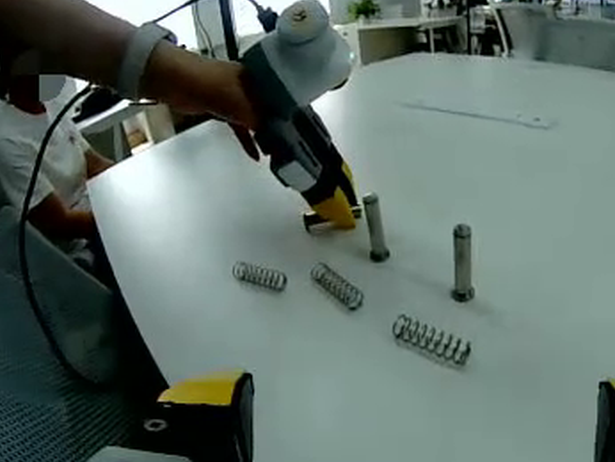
Q: Find the distance between the point at x=422, y=363 and the point at x=569, y=55. Report lengths in centimeters.
A: 114.0 cm
Q: I need the depth offset of the point at x=479, y=45 relative to the point at x=569, y=55, please. Report lengths in centimeters.
A: 274.1 cm
Q: distance camera the point at x=599, y=272
Report lengths in centimeters.
A: 22.5 cm
Q: At what distance from the camera does the point at x=377, y=84 appear, in centimeters?
A: 88.2 cm
Q: Estimate depth: the point at x=559, y=454. Report lengths in centimeters.
A: 13.8 cm
